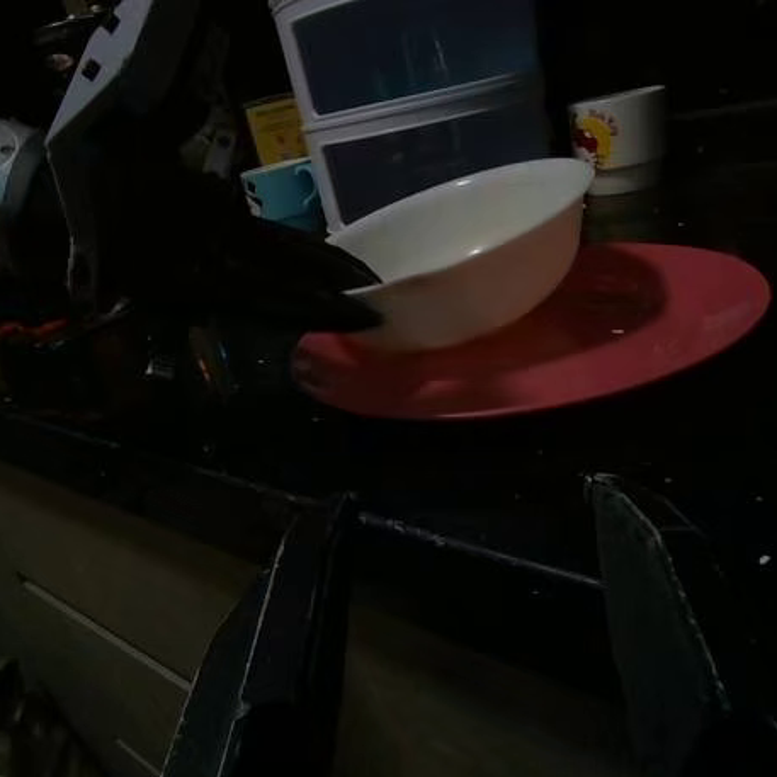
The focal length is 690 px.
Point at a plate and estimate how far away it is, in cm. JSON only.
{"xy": [636, 313], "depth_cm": 30.2}
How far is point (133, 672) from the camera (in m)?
0.608
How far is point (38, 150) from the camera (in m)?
0.238
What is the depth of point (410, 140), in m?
0.594
